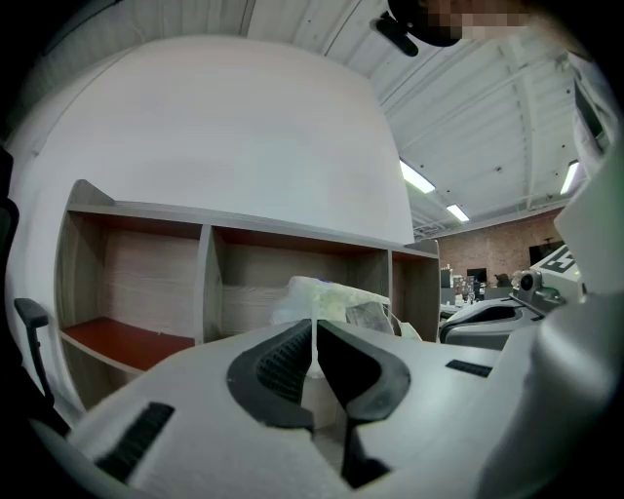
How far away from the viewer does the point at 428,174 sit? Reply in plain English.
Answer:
It's 2.003m away.
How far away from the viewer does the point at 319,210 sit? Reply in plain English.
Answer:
It's 0.370m away.
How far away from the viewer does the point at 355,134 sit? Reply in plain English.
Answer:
It's 0.495m away.
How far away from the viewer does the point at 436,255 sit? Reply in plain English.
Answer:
It's 0.360m away.
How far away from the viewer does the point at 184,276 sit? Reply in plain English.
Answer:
It's 0.233m away.
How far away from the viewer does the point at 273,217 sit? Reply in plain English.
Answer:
It's 0.320m away.
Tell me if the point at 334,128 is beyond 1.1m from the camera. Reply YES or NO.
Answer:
NO.
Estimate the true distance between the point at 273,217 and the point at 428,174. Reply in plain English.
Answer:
Around 2.943m, point to point.
